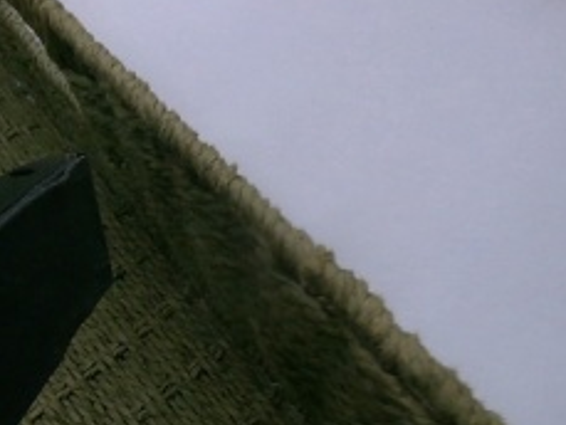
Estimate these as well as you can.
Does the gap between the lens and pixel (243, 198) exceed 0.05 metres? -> yes
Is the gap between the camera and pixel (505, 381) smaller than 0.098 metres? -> no
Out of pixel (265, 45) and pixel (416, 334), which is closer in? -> Weighing pixel (265, 45) against pixel (416, 334) for camera distance, the nearer is pixel (416, 334).
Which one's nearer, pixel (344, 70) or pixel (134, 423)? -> Of the two, pixel (344, 70) and pixel (134, 423), the one nearest the camera is pixel (134, 423).
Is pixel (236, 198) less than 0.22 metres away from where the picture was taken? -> yes
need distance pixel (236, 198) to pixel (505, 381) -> distance from pixel (236, 198) to pixel (505, 381) is roughly 0.156 metres
